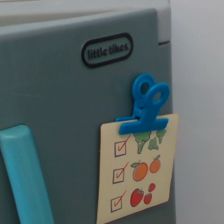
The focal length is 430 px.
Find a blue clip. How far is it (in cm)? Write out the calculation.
Location: (149, 110)
Opposite edges: (135, 133), (160, 82)
Size in pixels = √((160 − 135)² + (133 − 82)²) = 57 px
Actual size ≈ 4.1 cm
Depth = focal length × actual size ÷ size in pixels = 430 × 4.1 ÷ 57 = 30.9 cm
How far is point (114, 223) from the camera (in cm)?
32.2
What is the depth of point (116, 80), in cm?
29.4
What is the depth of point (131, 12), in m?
0.295
